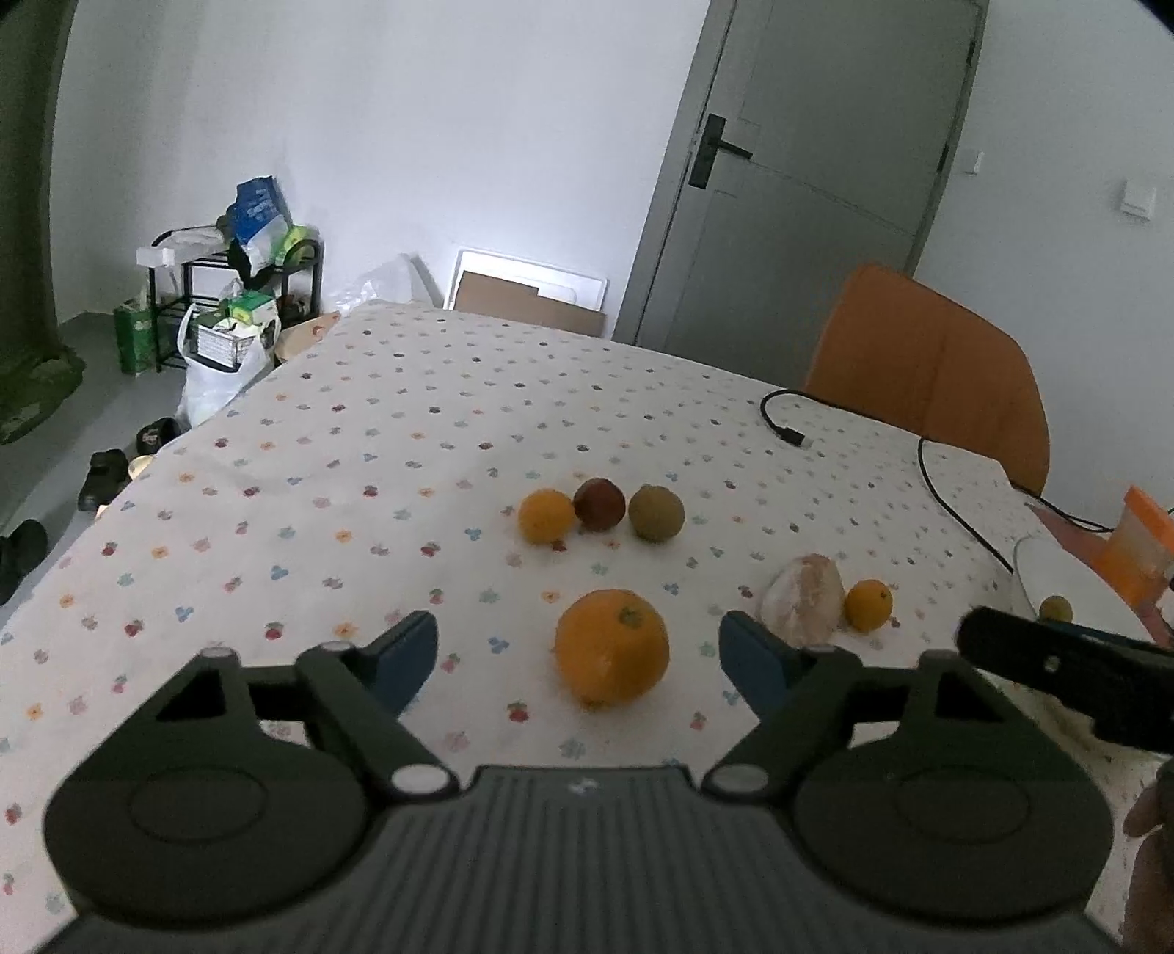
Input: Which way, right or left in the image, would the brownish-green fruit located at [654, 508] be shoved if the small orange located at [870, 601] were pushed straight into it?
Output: Left
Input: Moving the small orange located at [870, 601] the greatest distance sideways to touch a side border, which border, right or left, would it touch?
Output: Left
